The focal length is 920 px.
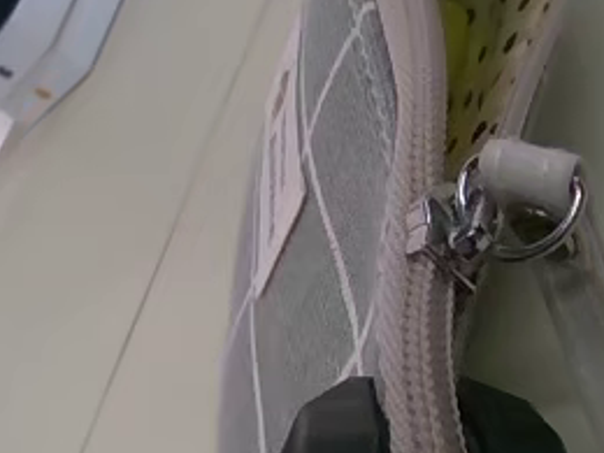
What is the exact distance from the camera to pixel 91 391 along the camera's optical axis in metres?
0.32

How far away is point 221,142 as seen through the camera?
0.34 meters

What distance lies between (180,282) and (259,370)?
0.510 ft

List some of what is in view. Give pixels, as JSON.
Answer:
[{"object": "highlighter", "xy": [458, 22]}]

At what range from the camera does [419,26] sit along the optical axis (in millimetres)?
108

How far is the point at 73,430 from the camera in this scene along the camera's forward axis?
310mm

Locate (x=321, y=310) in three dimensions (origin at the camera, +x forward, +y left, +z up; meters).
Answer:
(0.125, -0.003, -0.011)

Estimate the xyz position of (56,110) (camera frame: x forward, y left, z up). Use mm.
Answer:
(603, 155, 72)

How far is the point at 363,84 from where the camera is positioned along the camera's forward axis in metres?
0.12

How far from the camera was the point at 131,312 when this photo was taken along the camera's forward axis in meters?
0.32

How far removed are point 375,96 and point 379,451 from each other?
0.174ft

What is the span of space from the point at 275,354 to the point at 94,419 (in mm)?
178

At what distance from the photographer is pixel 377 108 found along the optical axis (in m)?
0.11

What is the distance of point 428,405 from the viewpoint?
0.243ft
